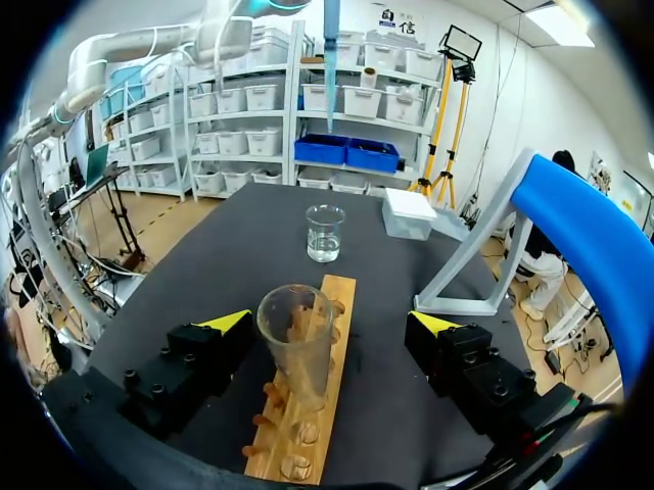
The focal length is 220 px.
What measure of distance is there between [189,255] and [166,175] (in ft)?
9.02

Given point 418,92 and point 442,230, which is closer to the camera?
point 442,230

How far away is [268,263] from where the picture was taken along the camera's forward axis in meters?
0.36

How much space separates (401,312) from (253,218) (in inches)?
14.69

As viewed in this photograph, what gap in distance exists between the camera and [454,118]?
66.14 inches

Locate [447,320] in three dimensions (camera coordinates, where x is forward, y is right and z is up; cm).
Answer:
(28.7, 18.2, -12.8)

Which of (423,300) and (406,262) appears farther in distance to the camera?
(406,262)

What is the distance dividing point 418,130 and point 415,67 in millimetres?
530

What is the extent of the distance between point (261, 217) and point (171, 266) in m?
0.24

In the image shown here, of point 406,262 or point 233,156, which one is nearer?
point 406,262

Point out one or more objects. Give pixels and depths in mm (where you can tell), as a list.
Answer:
- tip box (414, 213): 427 mm
- clear test tube (297, 353)
- wooden rack (307, 429)
- beaker (325, 233)

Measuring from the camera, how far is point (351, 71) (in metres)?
1.36

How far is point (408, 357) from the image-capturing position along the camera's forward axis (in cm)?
23.6

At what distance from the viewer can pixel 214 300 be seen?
28.4 cm

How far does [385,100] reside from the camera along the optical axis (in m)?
1.40

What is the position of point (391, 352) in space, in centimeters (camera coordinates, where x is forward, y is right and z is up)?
(24.4, 7.8, -14.8)

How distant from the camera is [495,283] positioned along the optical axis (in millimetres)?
354

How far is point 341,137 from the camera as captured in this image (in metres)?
2.03
